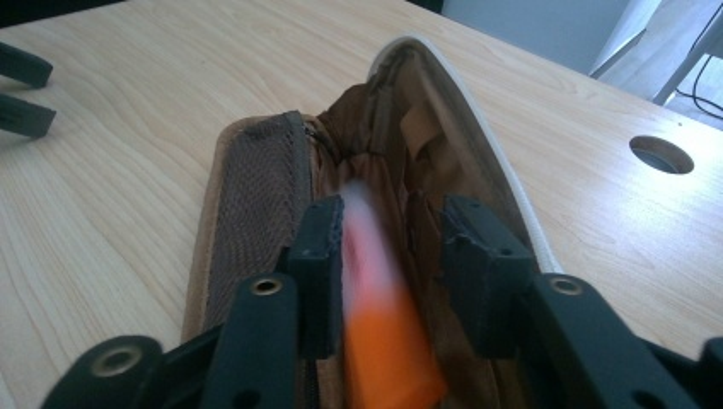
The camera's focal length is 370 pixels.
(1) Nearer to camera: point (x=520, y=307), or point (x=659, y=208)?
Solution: point (x=520, y=307)
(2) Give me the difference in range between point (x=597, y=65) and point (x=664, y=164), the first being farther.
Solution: 126.1 centimetres
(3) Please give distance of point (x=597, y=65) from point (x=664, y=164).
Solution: 157.3 centimetres
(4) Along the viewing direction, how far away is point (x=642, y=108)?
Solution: 36.2 centimetres
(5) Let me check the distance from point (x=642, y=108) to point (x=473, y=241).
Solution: 39.3 centimetres
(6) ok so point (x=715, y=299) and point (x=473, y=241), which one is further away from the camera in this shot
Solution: point (x=715, y=299)
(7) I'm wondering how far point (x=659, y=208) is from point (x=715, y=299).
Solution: 7.2 centimetres
